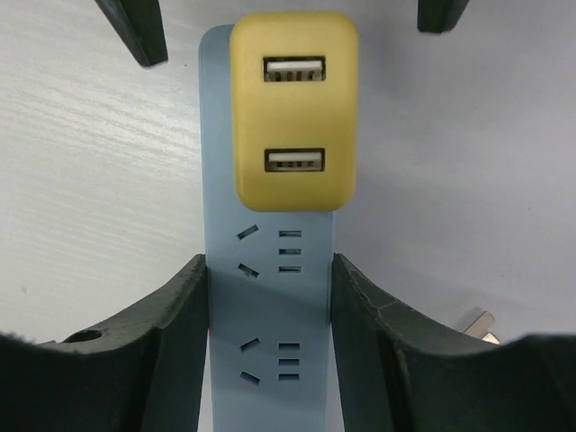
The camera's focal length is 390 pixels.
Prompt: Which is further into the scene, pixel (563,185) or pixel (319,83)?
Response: Pixel (563,185).

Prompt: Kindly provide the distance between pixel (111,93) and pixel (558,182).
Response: 18.4 cm.

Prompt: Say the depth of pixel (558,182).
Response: 16.4 cm.

